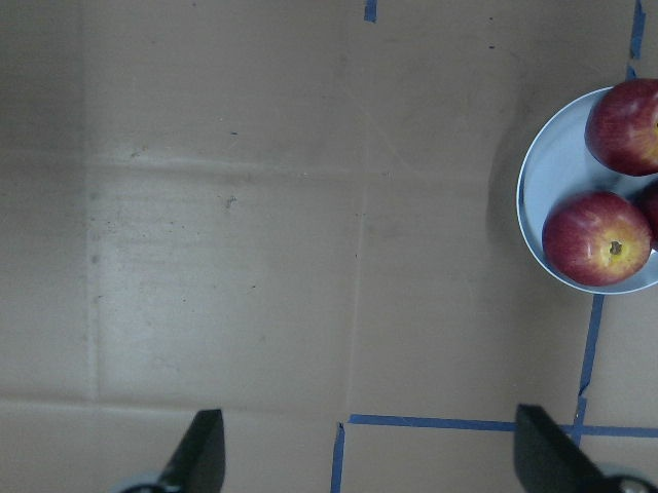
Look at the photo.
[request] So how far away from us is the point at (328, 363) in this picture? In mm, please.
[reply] 458 mm.
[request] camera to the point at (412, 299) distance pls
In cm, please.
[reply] 45 cm.
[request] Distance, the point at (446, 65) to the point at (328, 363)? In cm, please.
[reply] 29 cm.
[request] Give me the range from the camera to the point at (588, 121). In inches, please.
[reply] 16 in.
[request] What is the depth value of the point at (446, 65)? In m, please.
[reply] 0.42 m.
